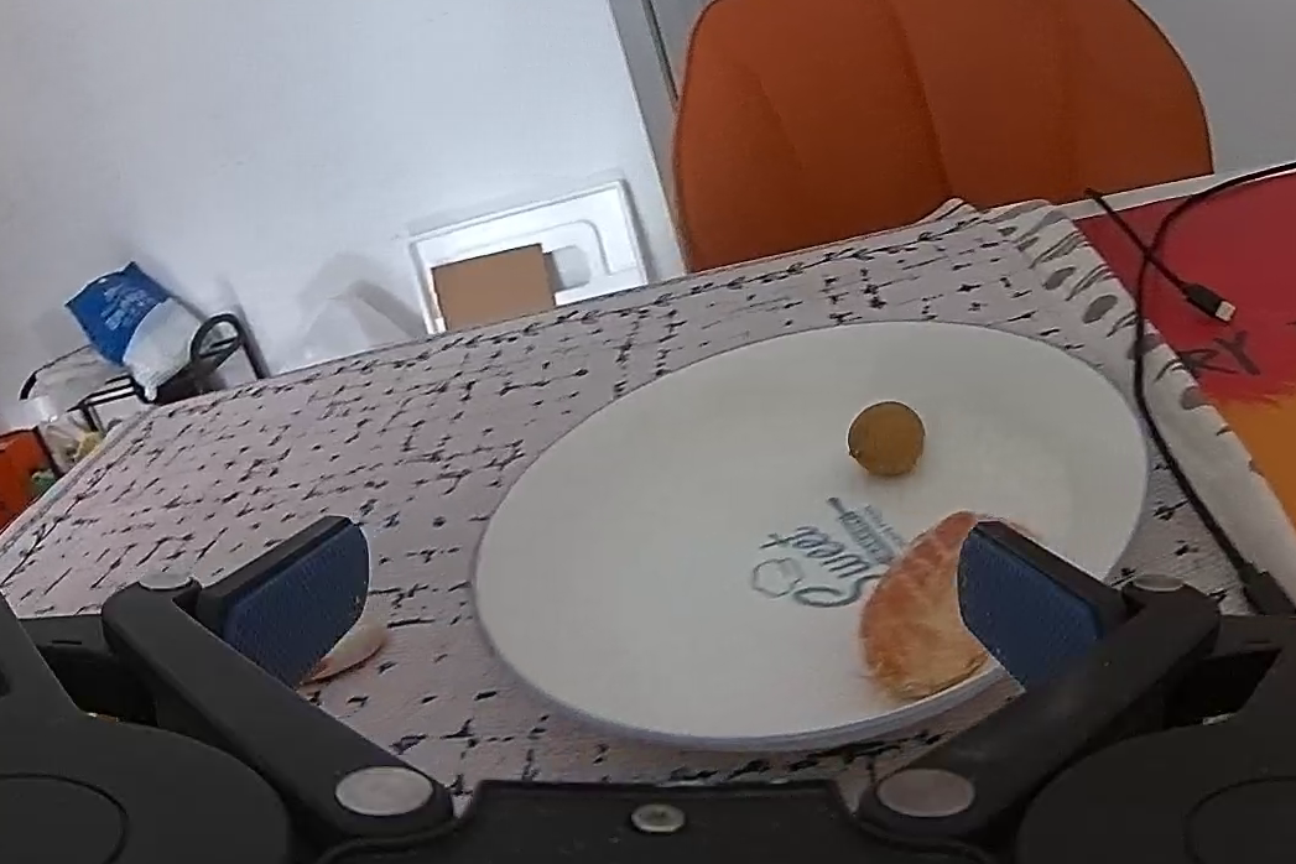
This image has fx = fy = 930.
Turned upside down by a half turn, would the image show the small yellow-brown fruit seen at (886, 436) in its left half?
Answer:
yes
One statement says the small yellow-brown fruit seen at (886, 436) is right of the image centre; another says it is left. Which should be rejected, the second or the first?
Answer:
the second
